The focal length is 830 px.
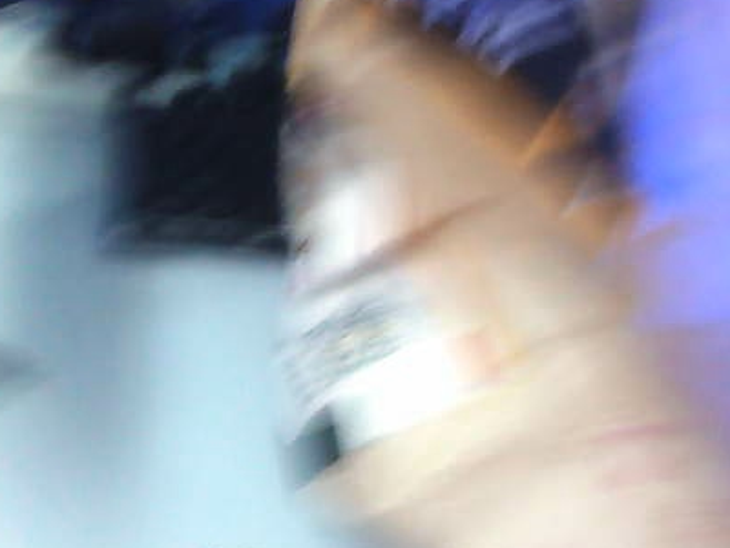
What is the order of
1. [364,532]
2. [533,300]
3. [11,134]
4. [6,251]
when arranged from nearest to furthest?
[533,300], [364,532], [6,251], [11,134]

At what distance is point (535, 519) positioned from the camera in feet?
0.84

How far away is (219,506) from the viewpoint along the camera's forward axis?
30.3 centimetres

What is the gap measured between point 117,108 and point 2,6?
0.20 m

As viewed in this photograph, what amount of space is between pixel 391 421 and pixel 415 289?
44 millimetres

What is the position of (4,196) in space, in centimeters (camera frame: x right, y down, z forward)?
(-19.0, -4.1, 42.7)

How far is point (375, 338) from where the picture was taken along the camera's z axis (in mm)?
285

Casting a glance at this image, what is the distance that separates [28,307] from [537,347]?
0.23 m

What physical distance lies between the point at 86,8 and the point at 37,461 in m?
0.30

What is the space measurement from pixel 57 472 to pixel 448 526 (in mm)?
140

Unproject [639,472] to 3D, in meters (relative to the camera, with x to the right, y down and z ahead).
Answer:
(0.078, 0.056, 0.245)

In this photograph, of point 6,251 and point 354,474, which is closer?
point 354,474

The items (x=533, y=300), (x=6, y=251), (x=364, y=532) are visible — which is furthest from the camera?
(x=6, y=251)

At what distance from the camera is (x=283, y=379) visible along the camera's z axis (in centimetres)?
36.7

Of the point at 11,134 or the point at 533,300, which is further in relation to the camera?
the point at 11,134

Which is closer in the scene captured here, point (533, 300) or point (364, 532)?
point (533, 300)

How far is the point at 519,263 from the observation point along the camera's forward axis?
0.862 ft

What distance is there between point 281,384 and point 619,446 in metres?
0.16

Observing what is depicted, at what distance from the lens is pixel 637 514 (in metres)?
0.24

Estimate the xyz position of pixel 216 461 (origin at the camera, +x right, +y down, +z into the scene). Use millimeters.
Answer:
(-57, 72, 320)

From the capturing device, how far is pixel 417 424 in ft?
0.90

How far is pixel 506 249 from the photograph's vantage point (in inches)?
10.42

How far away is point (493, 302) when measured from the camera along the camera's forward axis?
0.871ft
